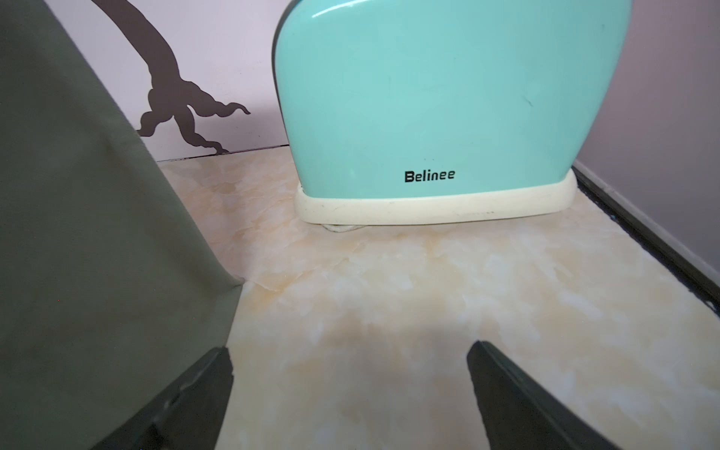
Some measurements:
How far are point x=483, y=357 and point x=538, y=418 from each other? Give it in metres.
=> The straight-line distance between point x=483, y=357 and point x=538, y=418 is 0.024 meters.
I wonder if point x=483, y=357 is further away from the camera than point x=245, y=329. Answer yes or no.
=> no
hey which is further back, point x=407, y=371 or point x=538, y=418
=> As for point x=407, y=371 and point x=538, y=418, the farther away is point x=407, y=371.
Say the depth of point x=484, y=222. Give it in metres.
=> The depth at point x=484, y=222 is 0.261 meters.
